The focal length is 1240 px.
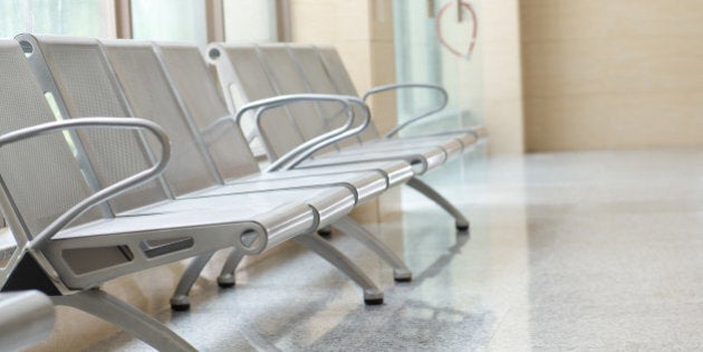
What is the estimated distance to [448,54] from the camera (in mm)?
9688

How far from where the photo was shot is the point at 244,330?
4.11 metres

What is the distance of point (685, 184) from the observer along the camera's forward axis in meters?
8.41

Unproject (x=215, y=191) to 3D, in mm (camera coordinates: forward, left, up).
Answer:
(4023, 439, -51)

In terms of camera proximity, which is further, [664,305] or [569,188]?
[569,188]

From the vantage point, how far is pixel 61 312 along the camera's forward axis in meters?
3.81

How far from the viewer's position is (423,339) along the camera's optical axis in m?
3.79

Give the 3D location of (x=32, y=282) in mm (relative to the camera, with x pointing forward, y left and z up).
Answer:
(2932, 752, -250)

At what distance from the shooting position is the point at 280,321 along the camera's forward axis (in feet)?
13.9

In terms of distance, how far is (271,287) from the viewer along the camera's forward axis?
5012 millimetres

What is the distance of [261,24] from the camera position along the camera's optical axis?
7.00 meters

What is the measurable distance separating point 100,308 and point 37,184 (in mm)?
369

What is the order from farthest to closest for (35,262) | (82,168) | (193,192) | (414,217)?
(414,217)
(193,192)
(82,168)
(35,262)

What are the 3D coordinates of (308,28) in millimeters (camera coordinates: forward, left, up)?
(7211, 249, 855)

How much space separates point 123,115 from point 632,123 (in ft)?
34.4

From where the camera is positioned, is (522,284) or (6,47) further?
(522,284)

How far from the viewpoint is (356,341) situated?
3.81 m

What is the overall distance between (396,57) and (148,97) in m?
4.36

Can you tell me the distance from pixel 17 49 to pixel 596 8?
433 inches

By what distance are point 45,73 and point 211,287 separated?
1772mm

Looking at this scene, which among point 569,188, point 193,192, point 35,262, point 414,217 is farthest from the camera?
point 569,188

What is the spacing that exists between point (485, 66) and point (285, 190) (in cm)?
960

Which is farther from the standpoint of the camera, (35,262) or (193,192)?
(193,192)
